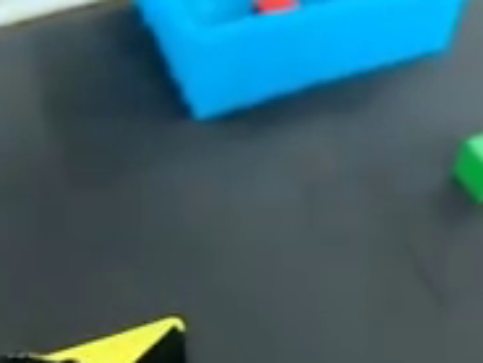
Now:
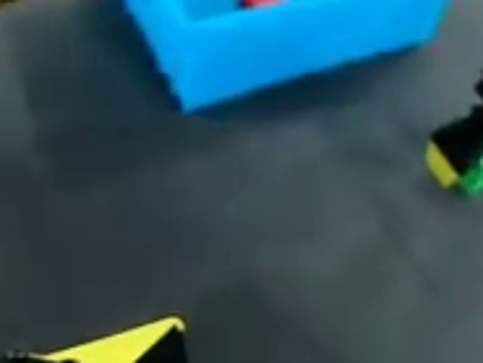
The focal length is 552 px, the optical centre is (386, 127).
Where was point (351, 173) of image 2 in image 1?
[362, 180]
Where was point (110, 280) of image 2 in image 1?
[119, 280]
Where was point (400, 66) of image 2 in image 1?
[414, 74]
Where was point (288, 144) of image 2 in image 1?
[301, 151]
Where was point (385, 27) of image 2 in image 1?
[400, 36]
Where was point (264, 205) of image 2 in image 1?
[274, 209]
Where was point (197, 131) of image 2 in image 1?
[210, 139]
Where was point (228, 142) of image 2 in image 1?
[241, 149]
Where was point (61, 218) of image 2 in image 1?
[75, 219]
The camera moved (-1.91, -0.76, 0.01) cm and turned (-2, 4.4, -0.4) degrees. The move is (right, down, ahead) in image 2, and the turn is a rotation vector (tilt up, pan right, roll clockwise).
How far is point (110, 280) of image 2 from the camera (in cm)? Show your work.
In image 1: (119, 280)
Lens distortion: too large to triangulate
Depth ~ 24.5 cm
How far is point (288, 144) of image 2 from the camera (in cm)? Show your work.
In image 1: (301, 151)
Lens distortion: small
Without the rotation = (301, 151) rotated by (2, -4.4, 0.4) degrees = (257, 131)
Parallax in x = 257 - 288 = -31 px
Pixels from centre = 257 - 386 = -129 px
Depth = (focal length * move right - pixels from centre * move ahead) / parallax = (552 * (-1.91) - (-129) * 0.01) / (-31) = (-1054.32 - (-1.29)) / (-31) = -1053.03 / (-31) = 34.0 cm
